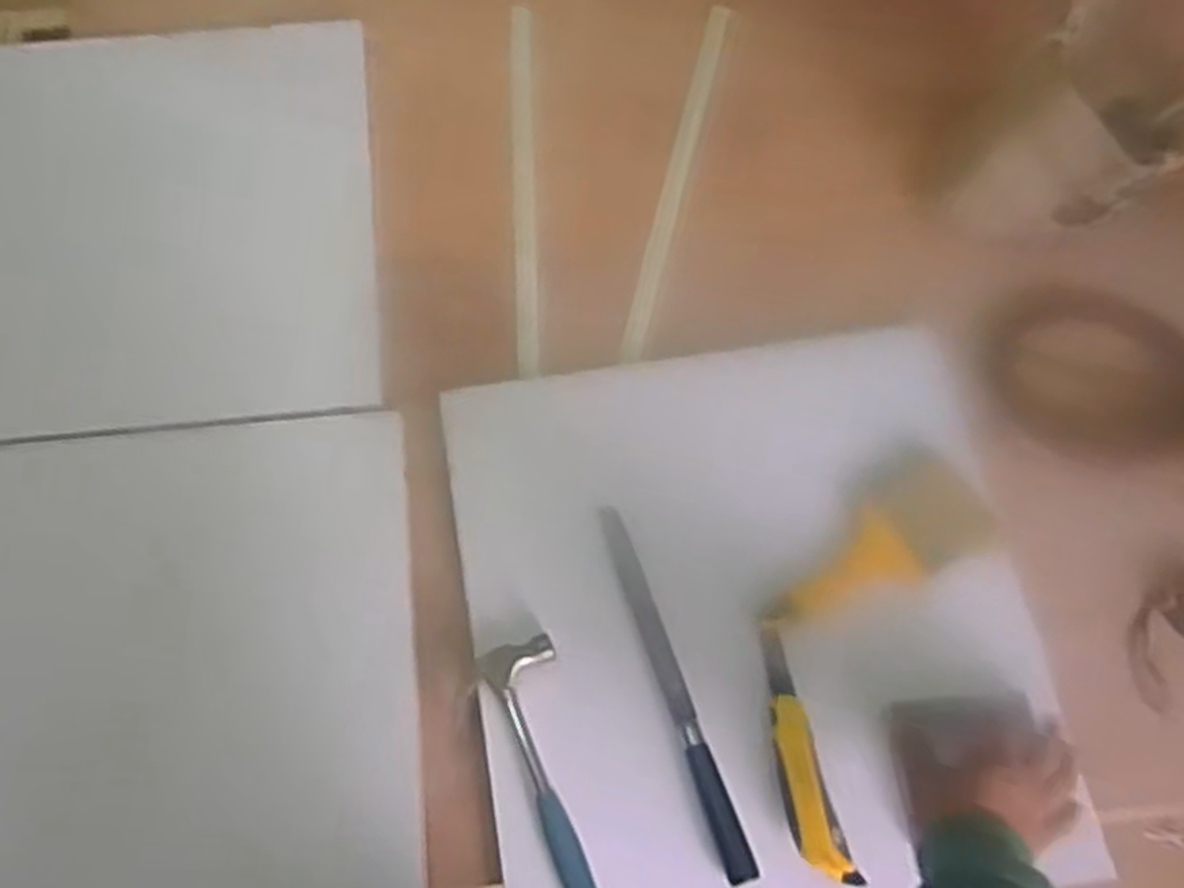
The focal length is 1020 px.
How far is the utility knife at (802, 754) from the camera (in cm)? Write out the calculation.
Edge pixels: (762, 625), (854, 887)
Actual size across the line of sight ≈ 22.1 cm
Size in the image = √((854 − 762)² + (887 − 625)²) = 278 px
Depth = focal length × actual size / size in the image = 1020 × 22.1 / 278 = 81.1 cm
